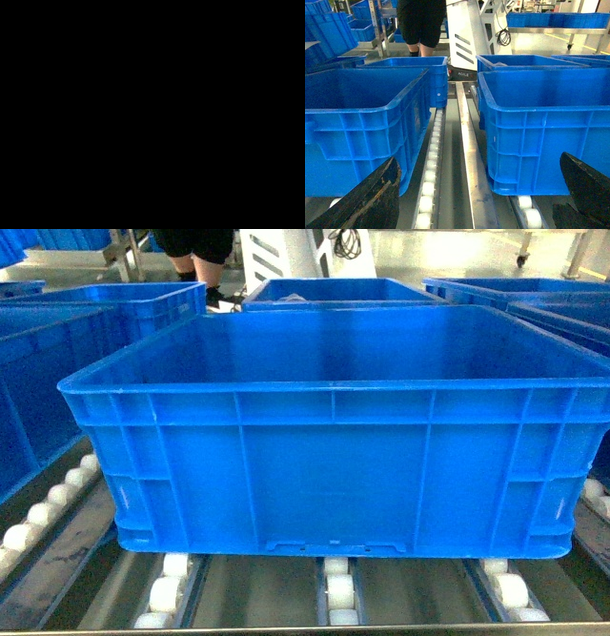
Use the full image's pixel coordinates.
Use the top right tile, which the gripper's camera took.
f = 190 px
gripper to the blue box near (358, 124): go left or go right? I'm going with left.
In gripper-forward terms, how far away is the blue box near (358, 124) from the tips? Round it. Approx. 6 in.
